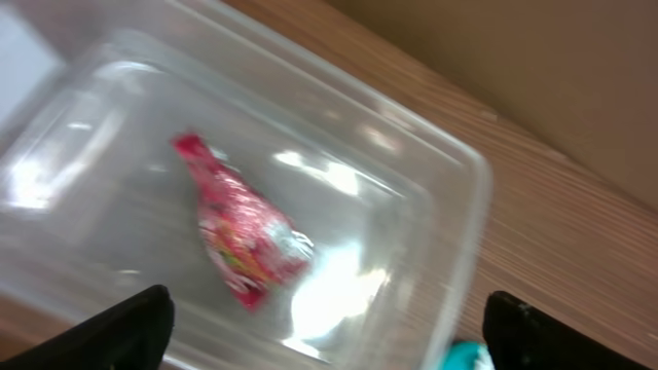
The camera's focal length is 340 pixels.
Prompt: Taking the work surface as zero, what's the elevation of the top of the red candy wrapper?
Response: 0.031 metres

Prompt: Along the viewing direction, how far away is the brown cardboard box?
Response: 0.289 metres

